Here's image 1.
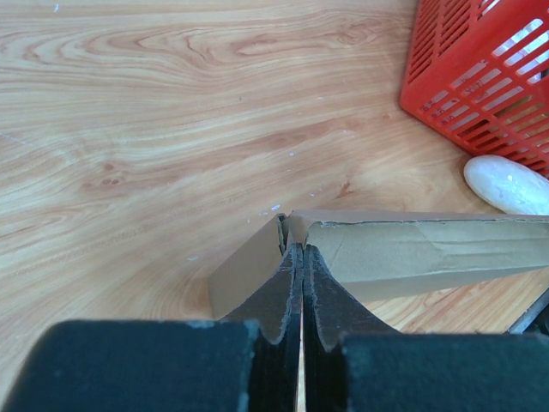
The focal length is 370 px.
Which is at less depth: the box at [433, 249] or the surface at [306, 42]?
The box at [433, 249].
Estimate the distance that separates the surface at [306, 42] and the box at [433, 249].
27 cm.
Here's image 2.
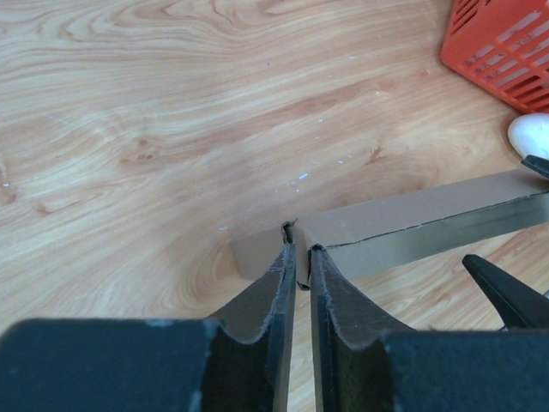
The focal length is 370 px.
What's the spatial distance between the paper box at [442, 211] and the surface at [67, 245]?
23 cm.
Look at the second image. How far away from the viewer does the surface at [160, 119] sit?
28 cm.
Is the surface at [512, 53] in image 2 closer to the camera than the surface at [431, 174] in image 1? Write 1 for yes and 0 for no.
1
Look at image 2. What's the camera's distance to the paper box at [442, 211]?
18 cm.
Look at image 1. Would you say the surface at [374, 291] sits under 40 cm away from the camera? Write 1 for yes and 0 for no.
1
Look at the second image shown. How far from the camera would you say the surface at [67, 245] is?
26 cm.
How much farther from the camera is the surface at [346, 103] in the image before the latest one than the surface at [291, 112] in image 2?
6 cm.
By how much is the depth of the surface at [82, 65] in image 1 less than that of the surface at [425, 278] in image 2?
5 cm.
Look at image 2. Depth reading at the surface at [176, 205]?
28 cm.
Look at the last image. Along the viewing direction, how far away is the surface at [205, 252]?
28 cm.
